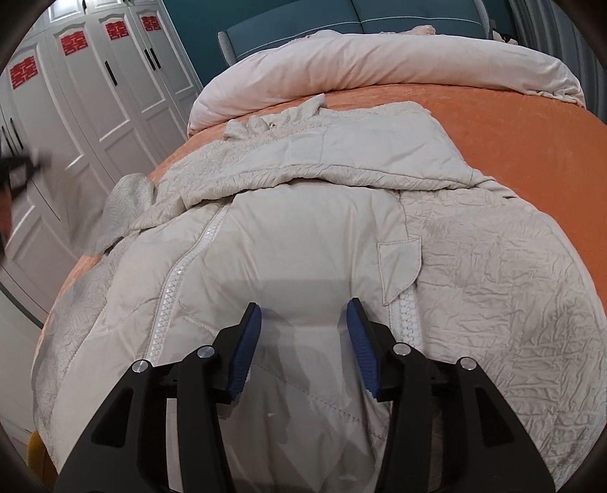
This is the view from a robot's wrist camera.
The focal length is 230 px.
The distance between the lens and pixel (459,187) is 0.139 meters.
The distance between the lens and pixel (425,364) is 0.063 meters.
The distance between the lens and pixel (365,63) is 0.500 meters.
